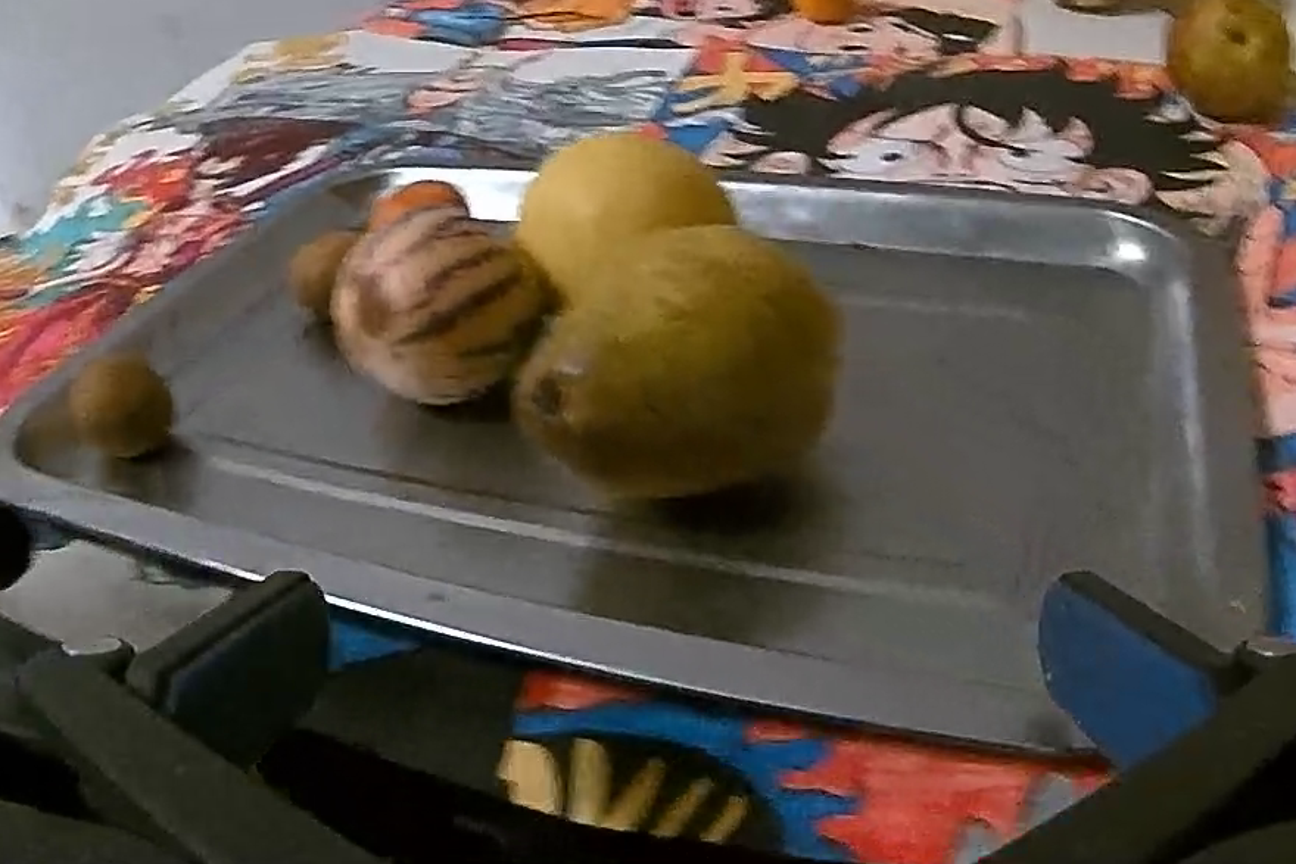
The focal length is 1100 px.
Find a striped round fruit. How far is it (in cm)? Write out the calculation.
Pixel: (438, 308)
Edges: (380, 385), (488, 230)
Apparent span = sqrt((488 - 380)^2 + (385 - 230)^2) = 189 px
Real span ≈ 4.5 cm
Depth = focal length * real span / apparent span = 1100 * 4.5 / 189 = 26.2 cm
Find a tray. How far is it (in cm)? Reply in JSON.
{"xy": [1043, 402], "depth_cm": 24.7}
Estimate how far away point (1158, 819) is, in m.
0.062
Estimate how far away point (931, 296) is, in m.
0.296
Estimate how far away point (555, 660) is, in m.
0.183
